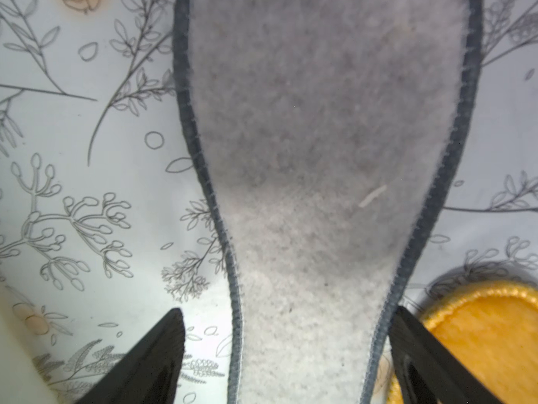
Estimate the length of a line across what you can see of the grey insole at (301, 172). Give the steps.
Physical span ≈ 8.5 cm
Edge pixels: (197, 172), (454, 172)
Span in the image = 454 − 197 = 257 px
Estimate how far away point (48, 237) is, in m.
0.103
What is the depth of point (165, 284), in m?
0.106
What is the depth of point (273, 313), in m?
0.103
